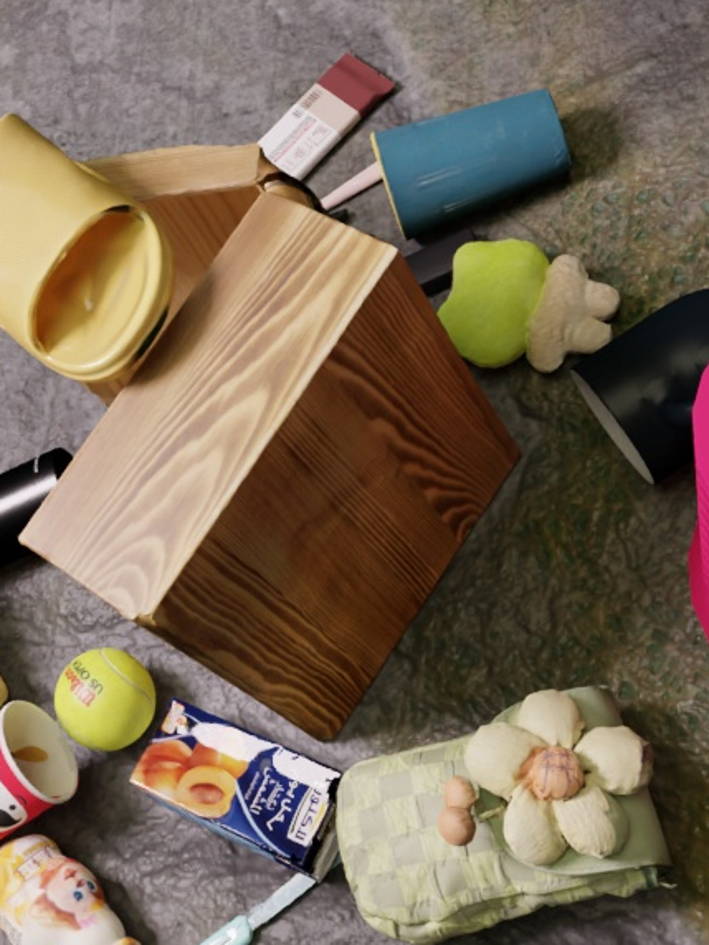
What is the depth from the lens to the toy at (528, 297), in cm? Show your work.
Edges: (438, 309), (618, 308)
Actual span across the view ≈ 11.7 cm
Span in the image = √((618 - 438)² + (309 - 308)²) = 180 px
Focal length ≈ 1520 px
Depth = focal length × actual span / span in the image = 1520 × 11.7 / 180 = 98.8 cm
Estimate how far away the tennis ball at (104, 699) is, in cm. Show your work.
Edges: (104, 647), (104, 751)
Actual span across the view ≈ 6.8 cm
Span in the image = 751 - 647 = 104 px
Depth = focal length × actual span / span in the image = 1520 × 6.8 / 104 = 99.4 cm
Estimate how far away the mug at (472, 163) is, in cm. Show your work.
Edges: (385, 186), (565, 133)
Actual span across the view ≈ 12.8 cm
Span in the image = √((565 - 385)² + (186 - 133)²) = 188 px
Depth = focal length × actual span / span in the image = 1520 × 12.8 / 188 = 103.5 cm
